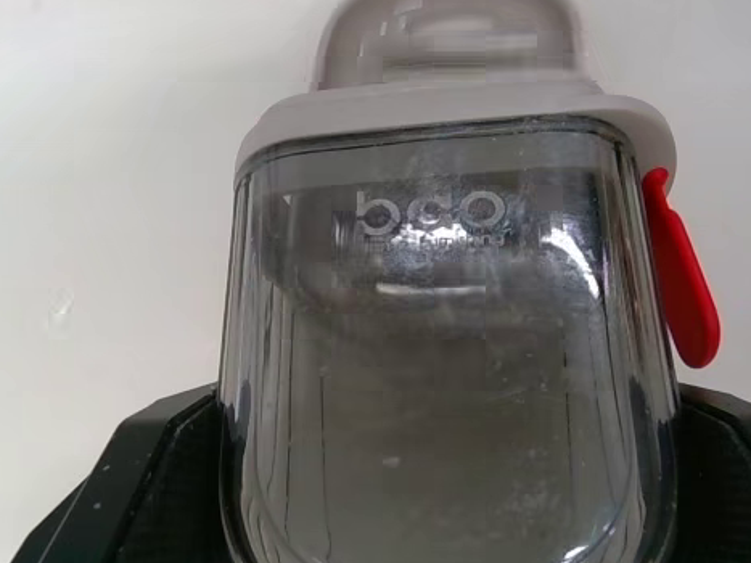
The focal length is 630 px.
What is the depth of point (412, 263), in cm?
8.8
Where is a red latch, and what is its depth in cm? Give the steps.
Pixel: (682, 283)
Opposite edges: (645, 175), (707, 363)
Apparent size = √((707 - 645)² + (363 - 175)²) = 198 px
Real size ≈ 3.1 cm
Distance = focal length · real size / apparent size = 630 · 3.1 / 198 = 9.9 cm
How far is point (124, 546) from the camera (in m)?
0.06
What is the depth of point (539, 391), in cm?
8.2
